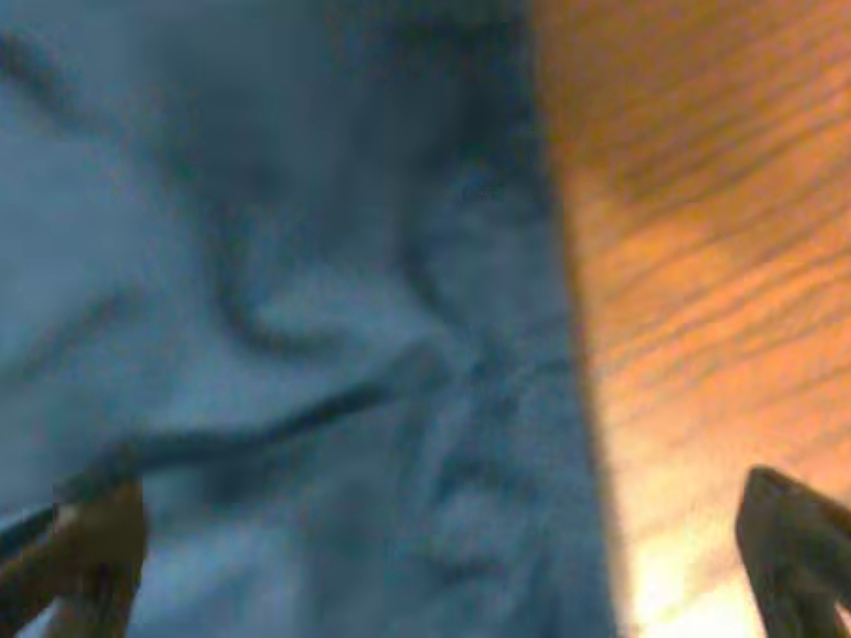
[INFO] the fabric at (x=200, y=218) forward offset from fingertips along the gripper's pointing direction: 3.4 inches
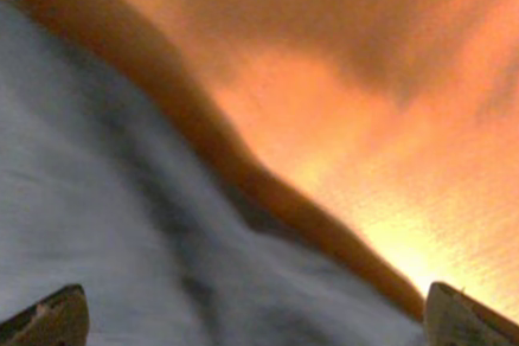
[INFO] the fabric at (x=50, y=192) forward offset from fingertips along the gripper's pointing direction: 3.4 inches
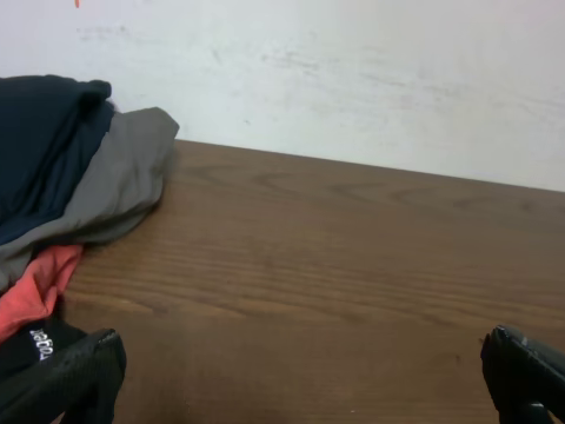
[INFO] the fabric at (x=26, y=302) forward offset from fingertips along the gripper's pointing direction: 4.7 inches
